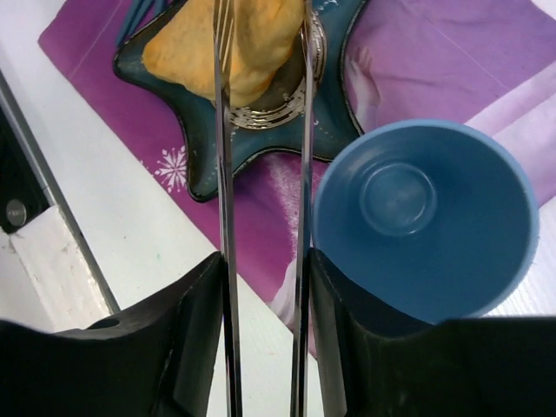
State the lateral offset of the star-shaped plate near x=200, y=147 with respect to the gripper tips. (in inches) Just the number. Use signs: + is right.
-2.2
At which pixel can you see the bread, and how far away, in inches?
x=253, y=43, 8.3 inches
